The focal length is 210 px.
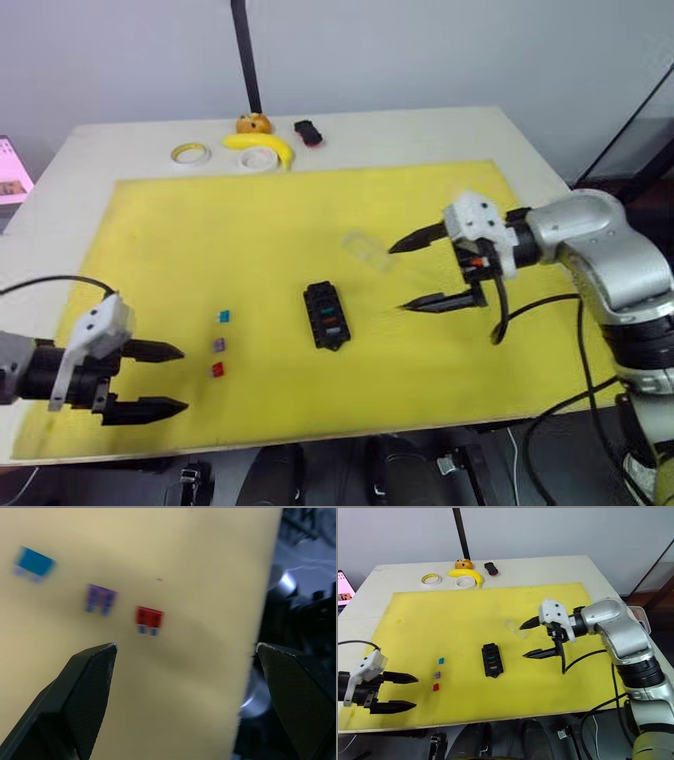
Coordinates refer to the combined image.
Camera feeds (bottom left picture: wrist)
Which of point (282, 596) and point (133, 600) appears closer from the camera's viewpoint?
point (133, 600)

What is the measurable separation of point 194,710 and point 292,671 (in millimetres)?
76

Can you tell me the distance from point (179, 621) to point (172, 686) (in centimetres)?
4.8

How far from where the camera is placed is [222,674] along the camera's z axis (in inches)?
5.94

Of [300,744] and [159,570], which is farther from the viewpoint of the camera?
[159,570]

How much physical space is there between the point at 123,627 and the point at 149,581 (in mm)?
43

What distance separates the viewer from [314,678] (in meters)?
0.066

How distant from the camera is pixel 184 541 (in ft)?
0.591

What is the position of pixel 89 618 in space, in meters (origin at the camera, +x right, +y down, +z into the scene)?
(-0.051, -0.009, 0.134)

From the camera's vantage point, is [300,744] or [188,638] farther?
[188,638]

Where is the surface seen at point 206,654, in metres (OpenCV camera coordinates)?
(0.028, 0.016, 0.152)

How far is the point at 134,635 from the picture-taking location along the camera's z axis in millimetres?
139

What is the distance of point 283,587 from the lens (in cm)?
35.9

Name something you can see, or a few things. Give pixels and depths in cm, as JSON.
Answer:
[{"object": "red fuse", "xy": [148, 619], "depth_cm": 14.6}]

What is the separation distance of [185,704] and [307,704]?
78 mm

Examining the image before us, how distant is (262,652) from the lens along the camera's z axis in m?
0.099

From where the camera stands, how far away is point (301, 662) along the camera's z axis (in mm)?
72

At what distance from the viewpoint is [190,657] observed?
0.147 meters
